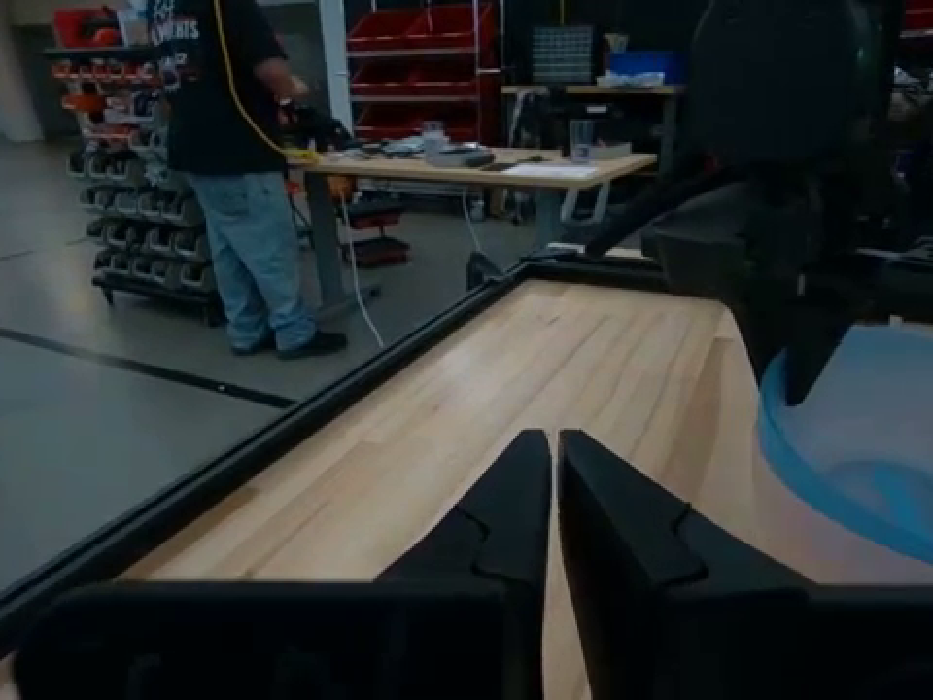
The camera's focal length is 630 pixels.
The hand-frame displacement from the fingertips to the blue bowl at <932, 467> is 23.6 centimeters to the right, 12.9 centimeters down and 22.2 centimeters forward.
